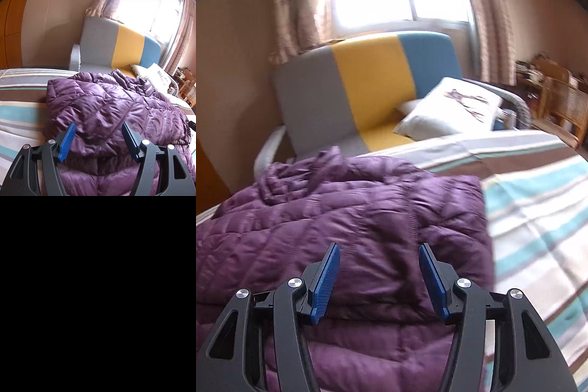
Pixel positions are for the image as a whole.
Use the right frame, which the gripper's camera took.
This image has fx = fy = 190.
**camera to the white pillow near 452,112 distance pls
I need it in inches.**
approx. 24.0 inches

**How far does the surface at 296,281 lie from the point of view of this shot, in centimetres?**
approx. 7.1 centimetres

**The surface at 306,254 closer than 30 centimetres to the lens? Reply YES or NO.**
YES

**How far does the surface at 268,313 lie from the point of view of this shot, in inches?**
approx. 2.2 inches

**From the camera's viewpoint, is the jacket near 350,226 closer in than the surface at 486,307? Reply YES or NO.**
NO

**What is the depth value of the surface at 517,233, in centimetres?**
approx. 19.0 centimetres

